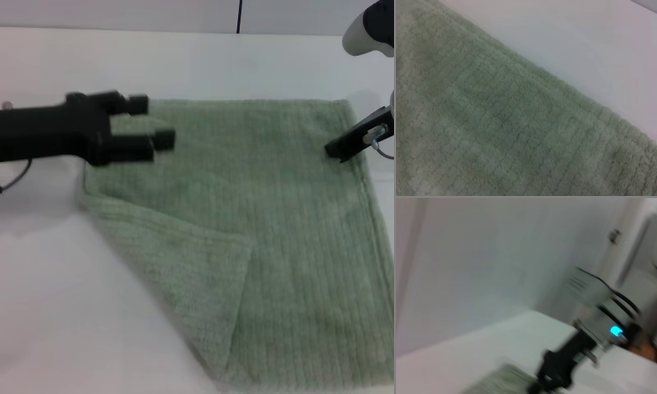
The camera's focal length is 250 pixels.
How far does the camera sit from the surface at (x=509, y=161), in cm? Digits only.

19.5

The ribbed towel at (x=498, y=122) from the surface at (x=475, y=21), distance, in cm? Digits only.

12.7

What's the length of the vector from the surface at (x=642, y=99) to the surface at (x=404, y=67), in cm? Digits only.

21.9

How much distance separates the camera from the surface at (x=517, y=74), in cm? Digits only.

23.0

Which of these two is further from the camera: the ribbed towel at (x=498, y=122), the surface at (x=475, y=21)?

surface at (x=475, y=21)

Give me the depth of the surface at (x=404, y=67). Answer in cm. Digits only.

22.9

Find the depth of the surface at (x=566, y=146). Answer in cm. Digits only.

20.1

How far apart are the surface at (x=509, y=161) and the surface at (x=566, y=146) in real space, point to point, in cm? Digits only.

4.7

